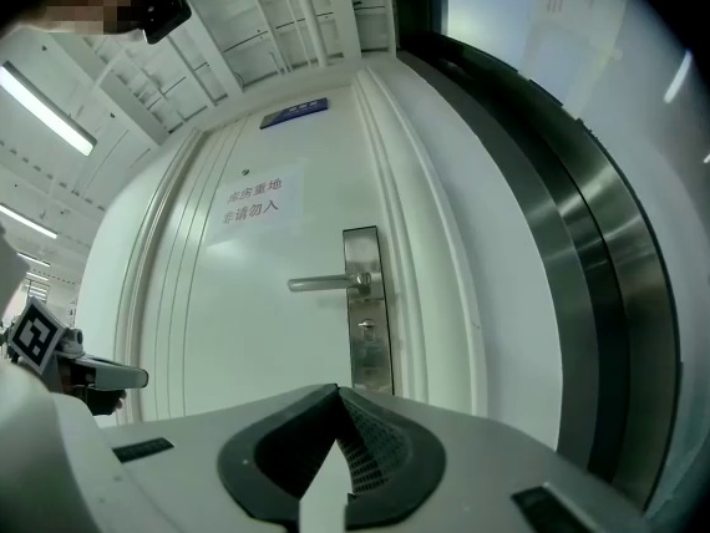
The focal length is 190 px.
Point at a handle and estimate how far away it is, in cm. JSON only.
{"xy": [336, 282], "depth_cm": 29.3}
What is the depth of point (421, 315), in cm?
28.9
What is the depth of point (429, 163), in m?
0.34
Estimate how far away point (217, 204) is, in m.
0.51
